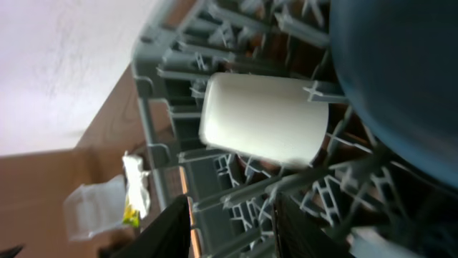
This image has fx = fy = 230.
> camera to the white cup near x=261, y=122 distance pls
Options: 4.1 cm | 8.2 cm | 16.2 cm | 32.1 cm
16.2 cm
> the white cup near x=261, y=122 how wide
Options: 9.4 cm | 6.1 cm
6.1 cm
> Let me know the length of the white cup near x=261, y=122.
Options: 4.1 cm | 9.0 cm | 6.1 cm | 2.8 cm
9.0 cm
